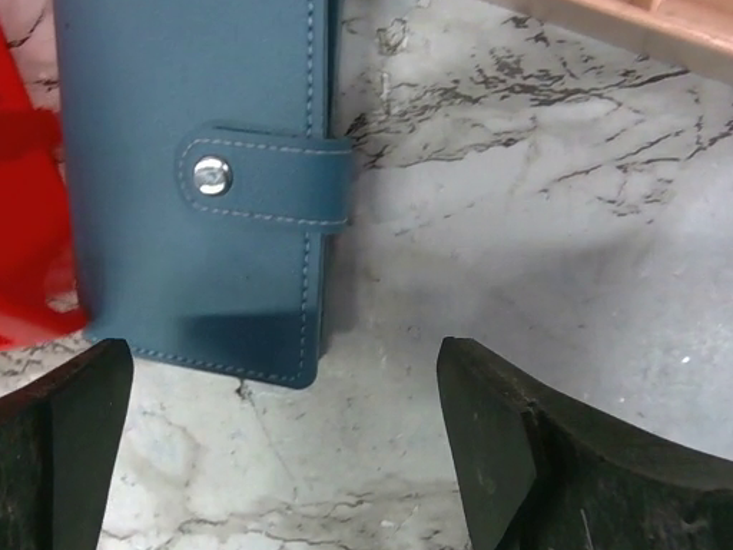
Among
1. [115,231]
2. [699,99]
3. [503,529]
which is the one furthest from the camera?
[115,231]

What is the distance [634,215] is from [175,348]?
11.7 centimetres

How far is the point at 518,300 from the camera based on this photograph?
0.514ft

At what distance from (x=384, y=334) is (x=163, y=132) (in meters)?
0.08

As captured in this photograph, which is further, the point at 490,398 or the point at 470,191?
the point at 470,191

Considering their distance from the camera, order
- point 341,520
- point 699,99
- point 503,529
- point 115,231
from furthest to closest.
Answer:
point 341,520
point 115,231
point 699,99
point 503,529

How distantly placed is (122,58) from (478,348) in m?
0.11

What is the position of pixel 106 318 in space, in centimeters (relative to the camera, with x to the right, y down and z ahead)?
(-7.2, 1.2, 16.6)

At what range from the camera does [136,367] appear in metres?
0.19

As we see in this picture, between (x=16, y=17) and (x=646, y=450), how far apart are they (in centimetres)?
19.1

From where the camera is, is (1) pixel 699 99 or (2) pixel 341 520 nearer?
(1) pixel 699 99

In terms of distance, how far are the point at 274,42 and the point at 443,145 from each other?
0.153ft

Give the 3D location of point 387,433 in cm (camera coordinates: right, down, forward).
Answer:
(0.5, 4.4, 17.5)

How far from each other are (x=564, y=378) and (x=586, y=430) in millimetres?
70

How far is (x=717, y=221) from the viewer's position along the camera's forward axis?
0.14m

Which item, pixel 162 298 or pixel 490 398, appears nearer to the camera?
pixel 490 398

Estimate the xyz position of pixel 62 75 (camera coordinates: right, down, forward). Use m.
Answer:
(-0.078, -0.052, 0.153)

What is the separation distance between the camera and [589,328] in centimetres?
15.4

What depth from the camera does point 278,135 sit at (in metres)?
0.14

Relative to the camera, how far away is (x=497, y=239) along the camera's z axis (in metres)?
0.15

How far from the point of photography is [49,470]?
9.6cm

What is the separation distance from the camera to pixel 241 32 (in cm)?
13.6

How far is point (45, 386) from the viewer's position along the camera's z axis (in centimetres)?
10.5
